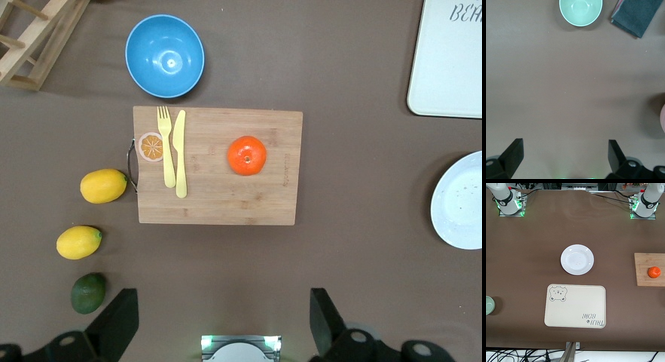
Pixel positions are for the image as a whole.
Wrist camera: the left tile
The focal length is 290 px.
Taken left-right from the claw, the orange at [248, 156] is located 1.8 centimeters to the right.
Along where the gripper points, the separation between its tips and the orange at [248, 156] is 38.0 centimeters.
